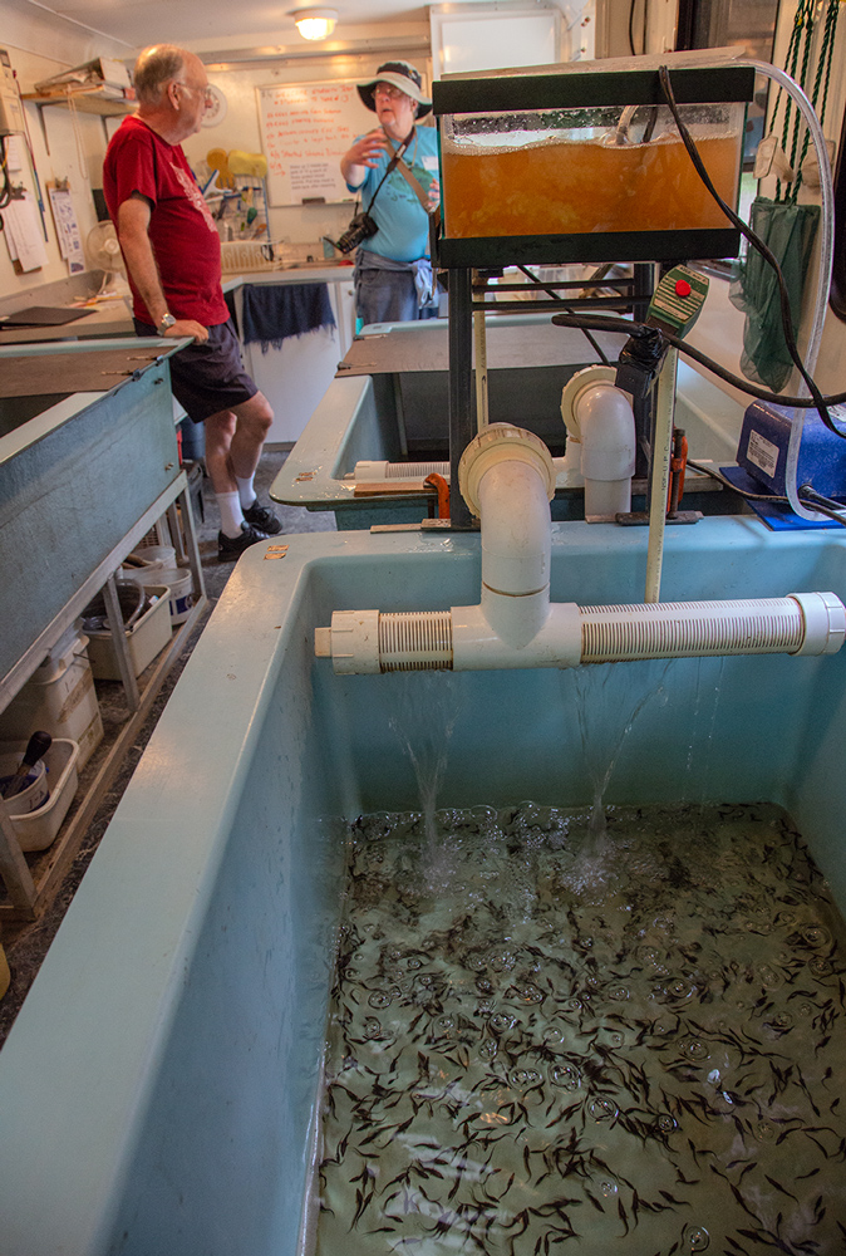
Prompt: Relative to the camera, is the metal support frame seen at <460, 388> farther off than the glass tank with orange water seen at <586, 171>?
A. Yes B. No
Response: A.

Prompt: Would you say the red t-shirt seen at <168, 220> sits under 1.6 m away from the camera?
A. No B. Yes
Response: A.

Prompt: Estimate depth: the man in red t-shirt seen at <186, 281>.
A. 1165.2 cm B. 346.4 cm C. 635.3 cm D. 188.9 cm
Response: B.

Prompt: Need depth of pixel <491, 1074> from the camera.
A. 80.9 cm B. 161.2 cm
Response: B.

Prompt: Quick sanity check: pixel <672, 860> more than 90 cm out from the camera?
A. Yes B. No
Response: A.

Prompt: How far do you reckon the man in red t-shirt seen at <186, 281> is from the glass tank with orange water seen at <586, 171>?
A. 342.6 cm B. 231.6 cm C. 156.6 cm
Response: B.

